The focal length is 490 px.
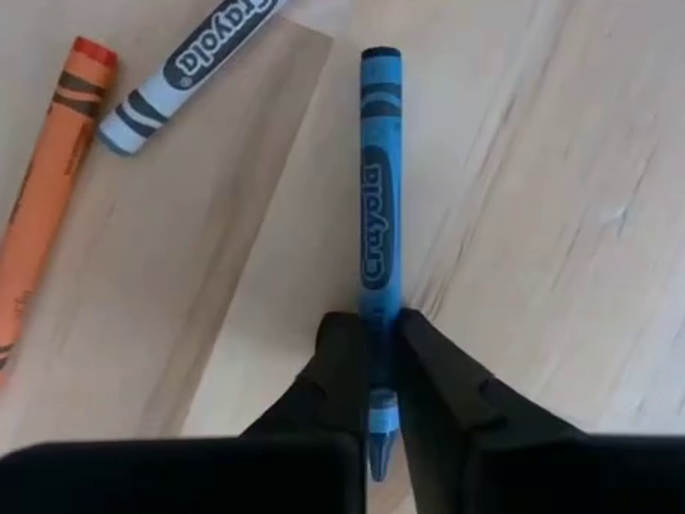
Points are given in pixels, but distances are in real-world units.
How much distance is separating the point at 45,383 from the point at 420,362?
7.8 centimetres

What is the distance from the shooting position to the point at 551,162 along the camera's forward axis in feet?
0.296

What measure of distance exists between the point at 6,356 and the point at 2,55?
5.9cm

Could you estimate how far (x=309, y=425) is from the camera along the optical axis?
6.0cm

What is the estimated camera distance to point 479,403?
0.067m

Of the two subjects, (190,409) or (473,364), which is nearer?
(473,364)

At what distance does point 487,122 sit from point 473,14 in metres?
0.019

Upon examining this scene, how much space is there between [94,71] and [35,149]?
19 mm

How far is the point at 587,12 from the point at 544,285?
50 millimetres

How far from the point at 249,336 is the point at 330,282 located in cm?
2.0

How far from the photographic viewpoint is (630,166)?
90 mm

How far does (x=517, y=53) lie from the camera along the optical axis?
8.7cm

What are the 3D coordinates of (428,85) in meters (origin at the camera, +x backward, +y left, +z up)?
(-0.089, -0.016, 0.031)

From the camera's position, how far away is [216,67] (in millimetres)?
87

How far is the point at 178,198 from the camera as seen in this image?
94 millimetres

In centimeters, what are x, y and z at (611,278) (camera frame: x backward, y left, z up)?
(-9.4, -5.2, -0.4)

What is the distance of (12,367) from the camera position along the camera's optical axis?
0.330 feet

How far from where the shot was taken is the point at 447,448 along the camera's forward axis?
0.067m

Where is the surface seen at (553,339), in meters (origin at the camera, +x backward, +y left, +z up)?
(-0.096, -0.042, -0.016)

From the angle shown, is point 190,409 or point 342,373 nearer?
point 342,373
